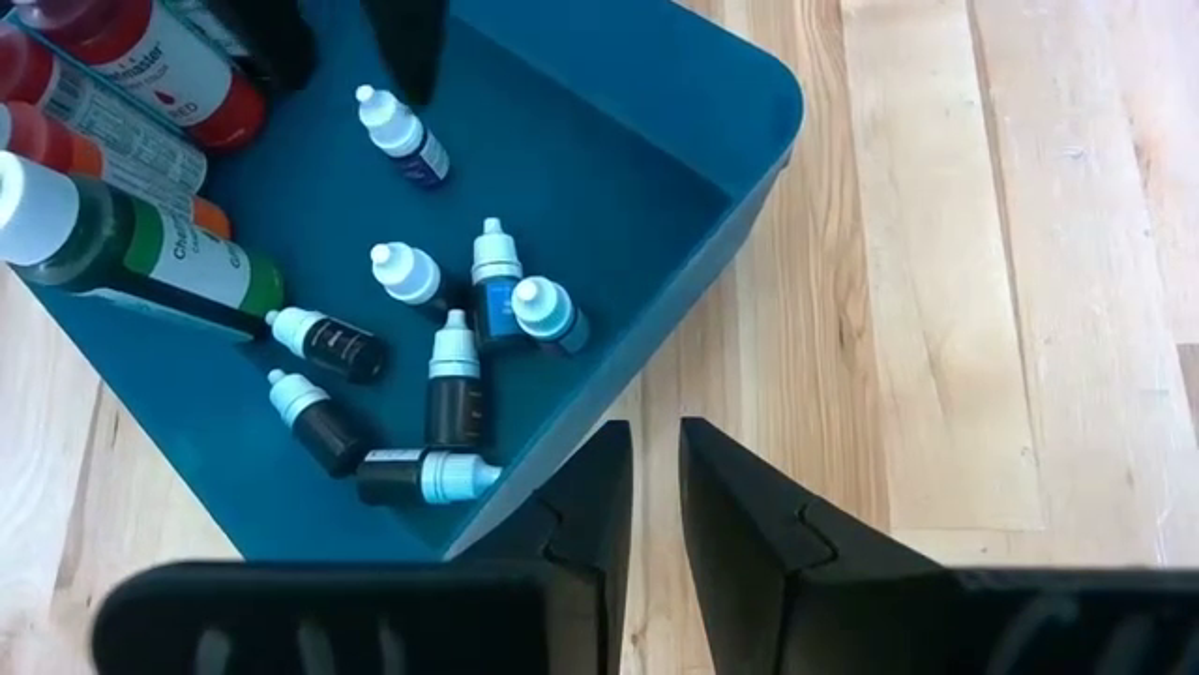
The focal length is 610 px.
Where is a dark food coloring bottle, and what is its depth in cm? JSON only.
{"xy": [456, 415], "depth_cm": 20.0}
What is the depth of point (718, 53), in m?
0.167
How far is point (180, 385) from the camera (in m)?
0.198
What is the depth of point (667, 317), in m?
0.180
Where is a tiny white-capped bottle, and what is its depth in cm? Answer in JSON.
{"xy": [401, 137], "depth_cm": 21.1}
